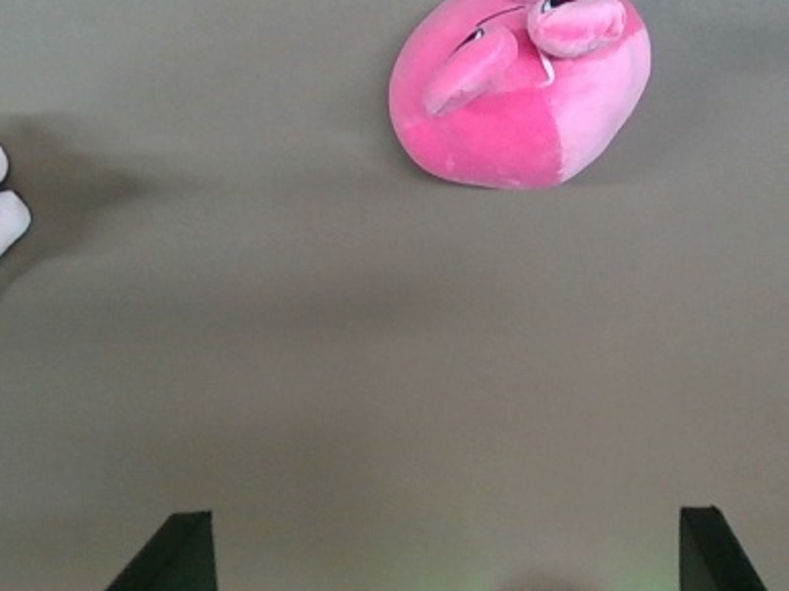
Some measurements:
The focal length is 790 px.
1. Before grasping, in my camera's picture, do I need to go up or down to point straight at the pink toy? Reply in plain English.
Move the hand up.
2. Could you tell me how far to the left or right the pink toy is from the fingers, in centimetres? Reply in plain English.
Something like 3.0 centimetres to the right.
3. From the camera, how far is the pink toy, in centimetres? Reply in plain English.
Its depth is about 48.9 centimetres.
